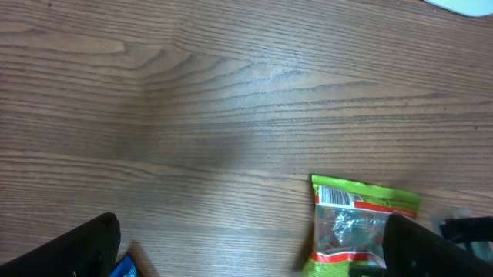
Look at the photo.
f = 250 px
Q1. Would moving the gripper left in the camera's view bring it closer to the packet at (355, 204)?
A1. No

Q2. To put the packet at (355, 204) at the image centre by sliding the object itself, should it move right or left?
A2. Left

